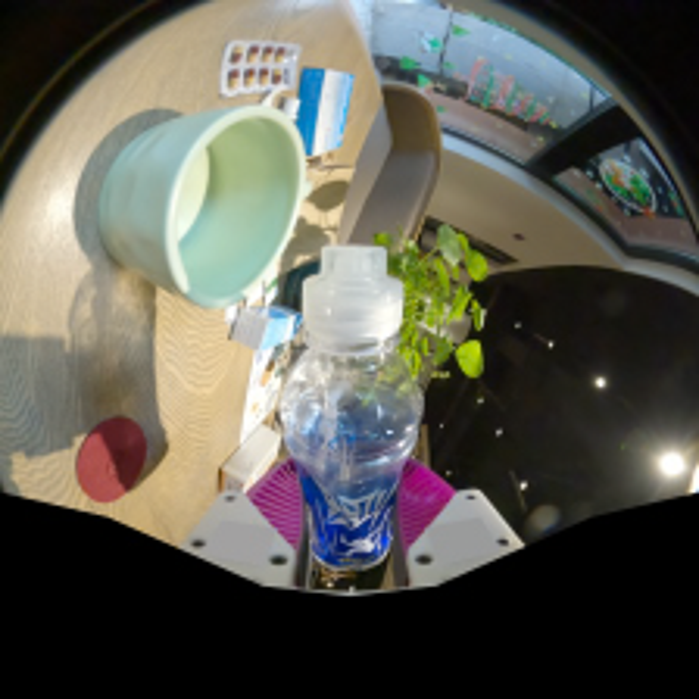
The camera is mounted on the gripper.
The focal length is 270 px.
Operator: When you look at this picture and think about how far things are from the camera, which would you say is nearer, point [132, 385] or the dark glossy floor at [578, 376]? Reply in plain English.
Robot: Point [132, 385], I think.
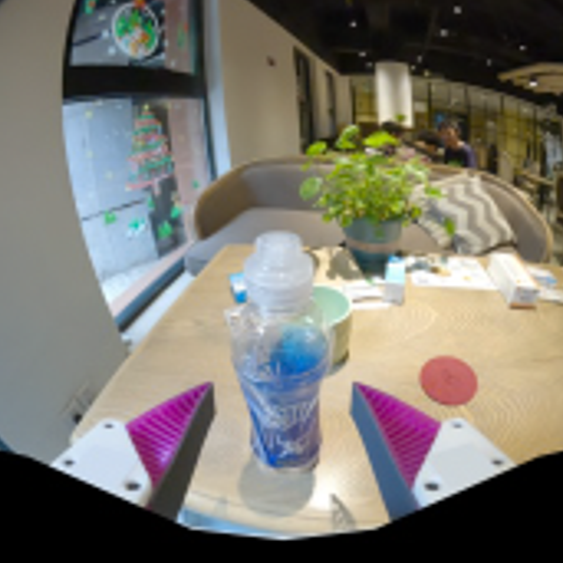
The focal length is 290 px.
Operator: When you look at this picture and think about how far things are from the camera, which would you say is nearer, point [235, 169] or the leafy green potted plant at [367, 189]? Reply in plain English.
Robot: The leafy green potted plant at [367, 189], I think.
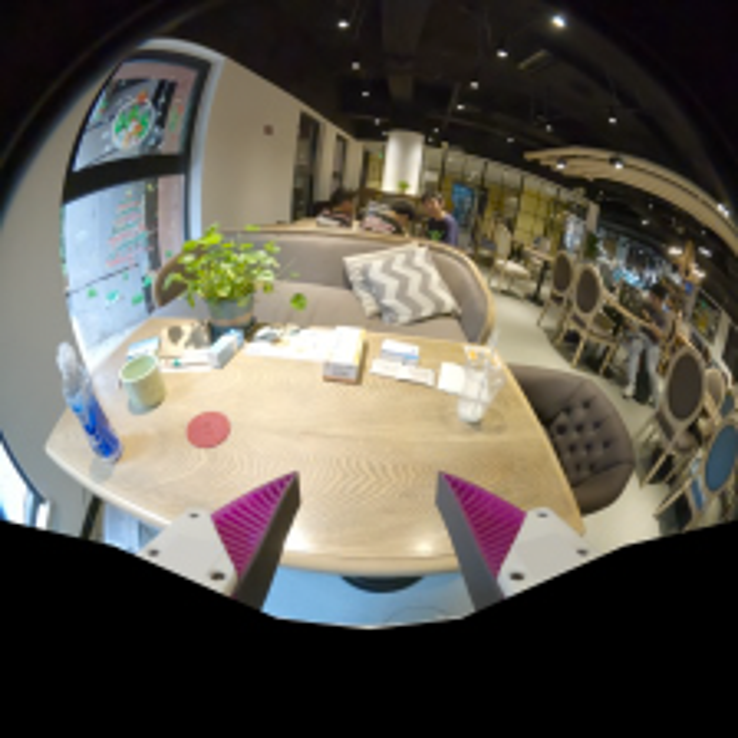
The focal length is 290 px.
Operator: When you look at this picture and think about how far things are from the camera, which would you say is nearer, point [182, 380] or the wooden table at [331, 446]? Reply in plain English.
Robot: The wooden table at [331, 446], I think.
